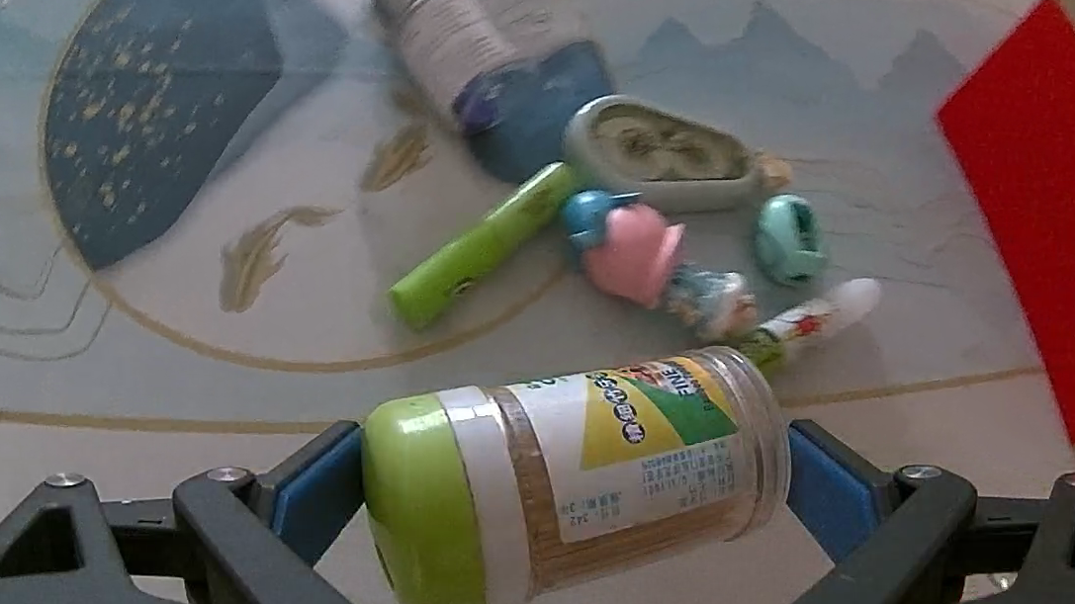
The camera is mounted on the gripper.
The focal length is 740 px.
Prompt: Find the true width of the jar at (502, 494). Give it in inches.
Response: Best guess: 1.4 inches.

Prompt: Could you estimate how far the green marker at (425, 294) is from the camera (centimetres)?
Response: Around 23.4 centimetres.

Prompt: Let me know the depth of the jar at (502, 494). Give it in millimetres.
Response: I'd say 114 millimetres.

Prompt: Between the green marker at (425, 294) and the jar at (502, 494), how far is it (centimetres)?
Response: They're about 12.8 centimetres apart.

